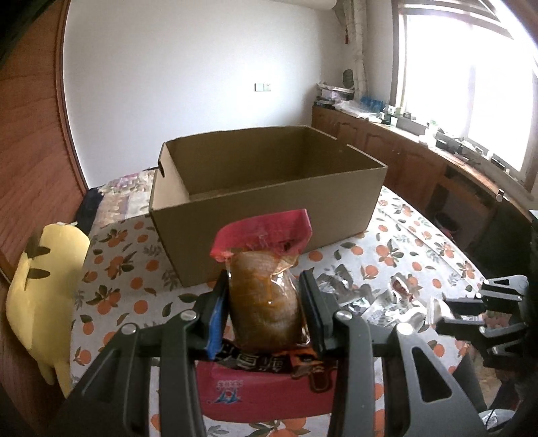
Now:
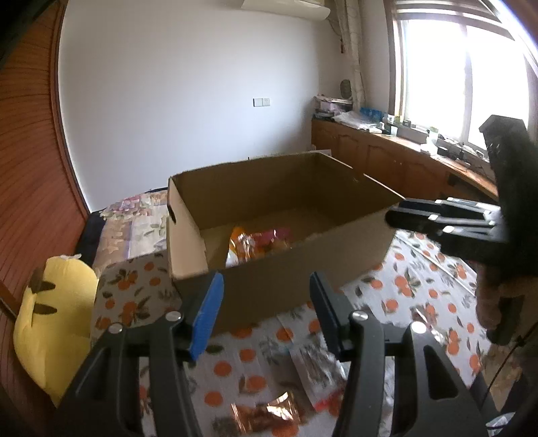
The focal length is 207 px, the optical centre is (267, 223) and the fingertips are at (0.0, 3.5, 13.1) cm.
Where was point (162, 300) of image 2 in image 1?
[147, 254]
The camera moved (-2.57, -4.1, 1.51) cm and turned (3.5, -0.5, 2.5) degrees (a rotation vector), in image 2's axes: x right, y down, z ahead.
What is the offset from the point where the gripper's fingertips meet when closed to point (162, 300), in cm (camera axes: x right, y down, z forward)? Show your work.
Match in image 1: (147, 254)
Lens distortion: too large to triangulate
Estimated depth ≈ 26.3 cm
Right of the camera ≈ -15.5 cm
Down from the camera ≈ 11.5 cm
From the fingertips = (right, down, depth) - fingertips = (-15.5, 11.5, 26.3) - (0.0, 3.5, 13.1) = (-15.5, 8.0, 13.2) cm
Between the fingers? no
